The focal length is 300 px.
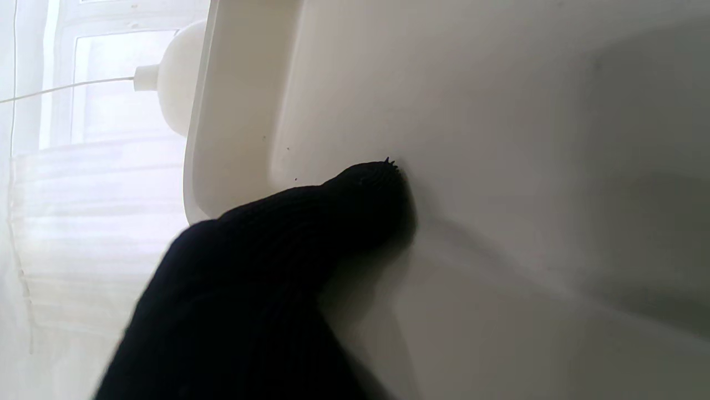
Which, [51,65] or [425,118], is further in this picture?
[51,65]

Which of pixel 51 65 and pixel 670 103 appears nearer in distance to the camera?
pixel 670 103

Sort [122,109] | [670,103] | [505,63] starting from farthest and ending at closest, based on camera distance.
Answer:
[122,109] > [505,63] > [670,103]

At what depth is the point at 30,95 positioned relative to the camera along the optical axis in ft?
1.234

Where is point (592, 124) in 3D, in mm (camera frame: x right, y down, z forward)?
(71, -23, 87)

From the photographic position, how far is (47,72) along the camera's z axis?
14.66 inches

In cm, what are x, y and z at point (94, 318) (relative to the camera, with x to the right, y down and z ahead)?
(-27.3, 12.3, 32.4)

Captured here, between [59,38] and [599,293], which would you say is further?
[59,38]

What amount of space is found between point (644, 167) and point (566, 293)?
3.9cm

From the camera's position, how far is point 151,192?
31.4 cm

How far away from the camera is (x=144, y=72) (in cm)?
33.3

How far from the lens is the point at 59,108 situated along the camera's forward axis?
362 mm

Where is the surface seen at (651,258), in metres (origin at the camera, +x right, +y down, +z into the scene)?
(0.078, 0.014, 0.076)

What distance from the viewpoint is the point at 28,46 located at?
0.384 metres

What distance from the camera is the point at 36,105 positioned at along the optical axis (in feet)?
1.221

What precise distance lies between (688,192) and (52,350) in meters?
0.528

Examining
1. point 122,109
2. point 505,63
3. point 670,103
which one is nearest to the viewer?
point 670,103

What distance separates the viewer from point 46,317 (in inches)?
13.68

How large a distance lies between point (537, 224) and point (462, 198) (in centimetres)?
2.4

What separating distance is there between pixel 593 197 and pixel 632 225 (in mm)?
11

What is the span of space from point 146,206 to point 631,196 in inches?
14.54

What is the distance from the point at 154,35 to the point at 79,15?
12.6 centimetres

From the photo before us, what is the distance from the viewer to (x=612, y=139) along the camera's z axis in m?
0.084
